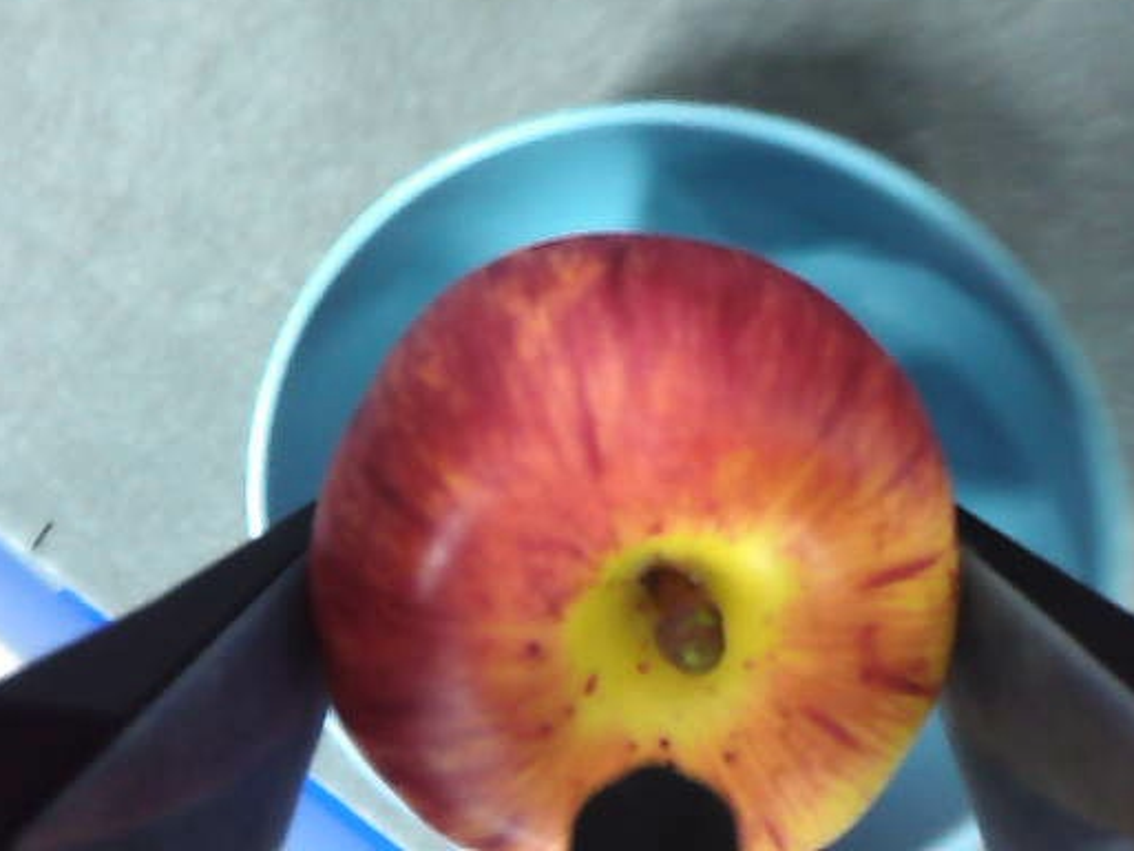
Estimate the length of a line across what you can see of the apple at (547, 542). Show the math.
Physical size ≈ 6.4 cm
Edges: (312, 544), (953, 539)
Size in the image = √((953 − 312)² + (544 − 539)²) = 641 px
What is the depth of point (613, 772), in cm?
8.9
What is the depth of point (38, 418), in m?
0.22
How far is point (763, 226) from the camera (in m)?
0.17
